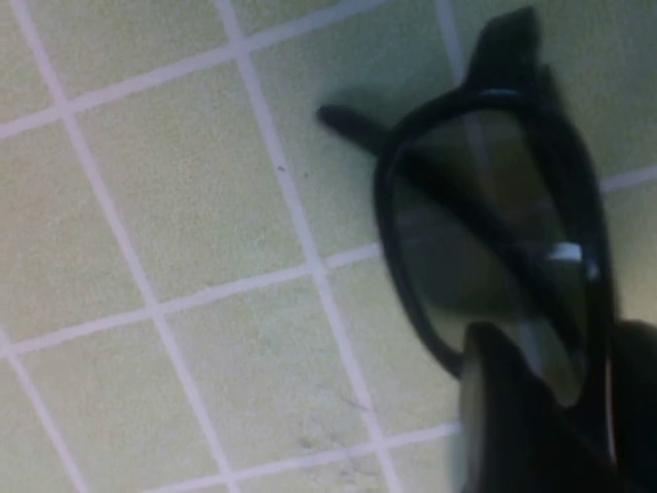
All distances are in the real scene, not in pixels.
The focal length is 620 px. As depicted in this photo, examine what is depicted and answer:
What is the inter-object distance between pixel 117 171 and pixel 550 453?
11.0 cm

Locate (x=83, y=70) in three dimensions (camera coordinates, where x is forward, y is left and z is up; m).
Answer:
(0.134, 0.052, 0.040)

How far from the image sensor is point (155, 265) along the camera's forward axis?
146 mm

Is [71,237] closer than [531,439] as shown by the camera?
No

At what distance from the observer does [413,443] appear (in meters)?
0.154

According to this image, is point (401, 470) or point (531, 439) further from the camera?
point (401, 470)

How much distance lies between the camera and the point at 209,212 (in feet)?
0.462

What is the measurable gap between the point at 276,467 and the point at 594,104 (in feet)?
0.368

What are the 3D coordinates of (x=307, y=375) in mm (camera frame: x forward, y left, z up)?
(150, 5, -28)

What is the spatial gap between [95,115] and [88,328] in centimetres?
5.1

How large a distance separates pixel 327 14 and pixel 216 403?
0.094 metres

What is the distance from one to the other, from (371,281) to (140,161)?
58mm

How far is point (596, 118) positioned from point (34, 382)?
144mm

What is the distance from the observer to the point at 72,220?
0.471 ft

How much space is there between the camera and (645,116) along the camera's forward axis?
127 mm

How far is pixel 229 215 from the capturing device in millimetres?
141

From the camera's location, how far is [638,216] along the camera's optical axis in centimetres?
13.3

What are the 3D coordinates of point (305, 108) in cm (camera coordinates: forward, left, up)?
(13.2, 0.4, 3.2)

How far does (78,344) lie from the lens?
15.3 cm

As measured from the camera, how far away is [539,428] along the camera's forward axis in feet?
0.240
